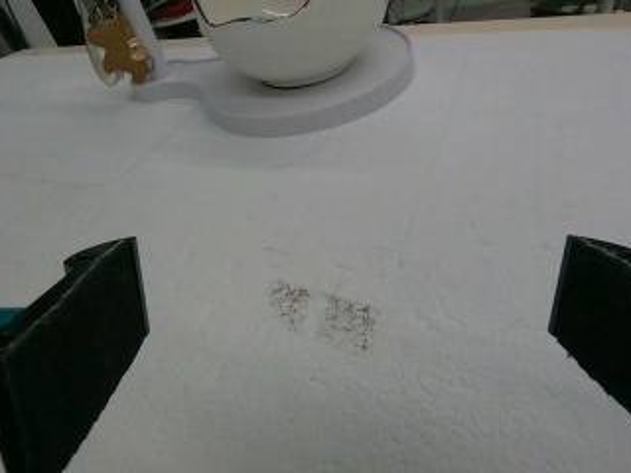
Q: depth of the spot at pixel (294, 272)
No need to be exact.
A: Close to 0.20 meters.
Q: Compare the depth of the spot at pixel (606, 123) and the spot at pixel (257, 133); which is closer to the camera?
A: The nearer one is the spot at pixel (606, 123).
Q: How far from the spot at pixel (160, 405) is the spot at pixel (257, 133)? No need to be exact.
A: 0.19 meters or so.
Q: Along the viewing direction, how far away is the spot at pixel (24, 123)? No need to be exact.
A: Roughly 0.41 meters from the viewpoint.
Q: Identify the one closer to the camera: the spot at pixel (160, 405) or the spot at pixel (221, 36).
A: The spot at pixel (160, 405) is nearer.
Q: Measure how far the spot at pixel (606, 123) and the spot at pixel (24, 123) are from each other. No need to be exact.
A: 0.48 meters
